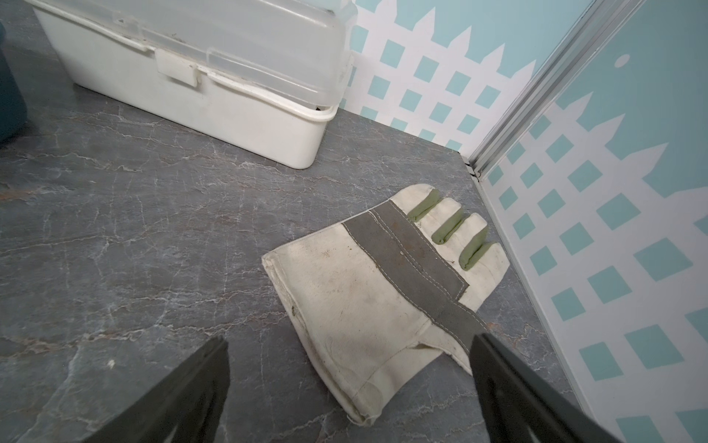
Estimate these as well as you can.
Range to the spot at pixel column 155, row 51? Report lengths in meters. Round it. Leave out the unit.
0.20
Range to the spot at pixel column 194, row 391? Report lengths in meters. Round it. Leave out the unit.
0.07
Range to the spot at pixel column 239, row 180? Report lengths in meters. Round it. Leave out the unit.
0.25
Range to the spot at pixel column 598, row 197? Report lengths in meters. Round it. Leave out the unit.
0.31
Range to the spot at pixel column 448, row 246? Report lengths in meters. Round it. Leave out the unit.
0.28
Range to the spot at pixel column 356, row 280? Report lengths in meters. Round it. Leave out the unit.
0.22
